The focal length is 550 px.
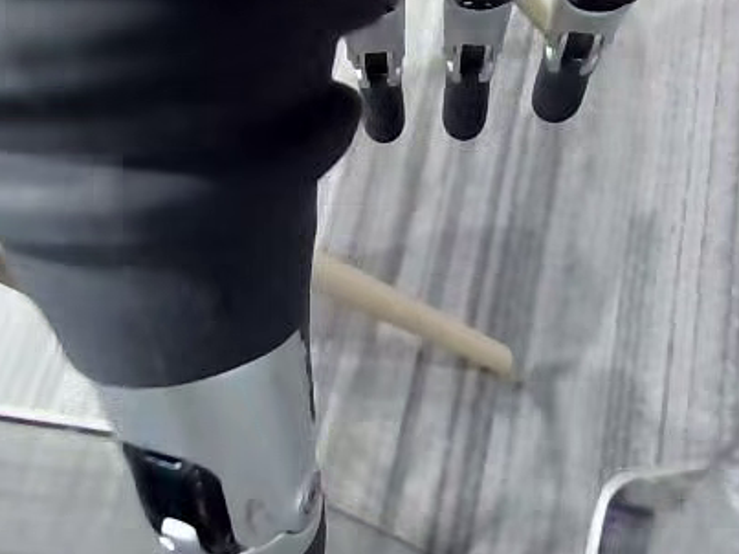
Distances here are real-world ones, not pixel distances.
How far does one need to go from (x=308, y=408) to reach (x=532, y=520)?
0.41 meters

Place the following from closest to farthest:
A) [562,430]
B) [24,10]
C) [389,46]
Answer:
[24,10], [389,46], [562,430]

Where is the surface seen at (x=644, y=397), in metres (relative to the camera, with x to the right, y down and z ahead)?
(0.198, 0.086, 0.393)

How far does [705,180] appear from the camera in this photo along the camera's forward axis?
0.41 metres

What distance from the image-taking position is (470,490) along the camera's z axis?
47.5cm

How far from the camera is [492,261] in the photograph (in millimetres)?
541

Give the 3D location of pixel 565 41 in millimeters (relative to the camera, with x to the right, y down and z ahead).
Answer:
(49, -59, 134)

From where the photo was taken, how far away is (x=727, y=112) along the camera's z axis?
41.6 centimetres

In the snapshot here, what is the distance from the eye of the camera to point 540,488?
42.9cm

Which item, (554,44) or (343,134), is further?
(554,44)

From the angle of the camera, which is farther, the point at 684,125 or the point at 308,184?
the point at 684,125

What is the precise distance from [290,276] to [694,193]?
44.1cm

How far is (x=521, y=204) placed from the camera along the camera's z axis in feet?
1.76

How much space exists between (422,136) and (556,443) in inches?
16.15

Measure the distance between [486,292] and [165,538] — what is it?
477 mm

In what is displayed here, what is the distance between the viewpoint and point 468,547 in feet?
1.51

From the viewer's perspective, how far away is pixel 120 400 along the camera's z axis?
0.07 m

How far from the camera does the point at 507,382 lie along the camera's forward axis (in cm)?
48.2

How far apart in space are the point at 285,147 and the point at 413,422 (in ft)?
1.69

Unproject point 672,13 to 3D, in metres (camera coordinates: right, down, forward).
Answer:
(0.275, -0.240, 0.482)

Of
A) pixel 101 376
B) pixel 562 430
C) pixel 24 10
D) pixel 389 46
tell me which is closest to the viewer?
pixel 24 10

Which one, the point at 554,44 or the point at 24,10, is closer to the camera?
the point at 24,10

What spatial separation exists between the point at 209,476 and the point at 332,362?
1.996 ft
